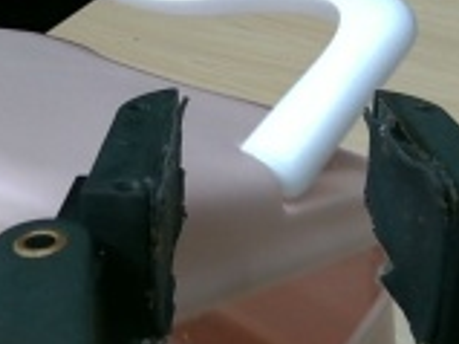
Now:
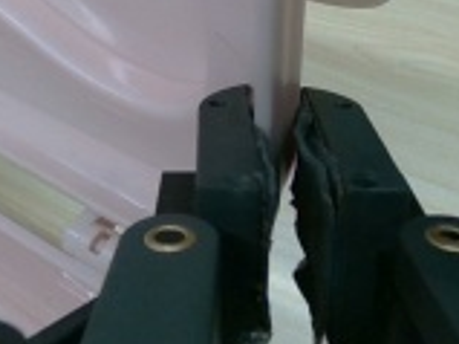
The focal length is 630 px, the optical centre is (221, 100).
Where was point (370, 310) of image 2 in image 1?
on the gripper
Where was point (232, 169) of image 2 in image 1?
on the gripper
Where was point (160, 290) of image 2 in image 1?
on the gripper
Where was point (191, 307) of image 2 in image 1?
on the gripper
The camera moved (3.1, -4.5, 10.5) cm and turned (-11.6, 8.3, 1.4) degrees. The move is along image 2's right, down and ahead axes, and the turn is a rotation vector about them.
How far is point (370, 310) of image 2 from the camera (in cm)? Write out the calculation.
Same point in image 1: it moves with the camera, so can't triangulate
Depth ≈ 8.0 cm
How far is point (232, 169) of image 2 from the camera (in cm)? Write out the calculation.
Same point in image 1: it moves with the camera, so can't triangulate
Depth ≈ 8.1 cm
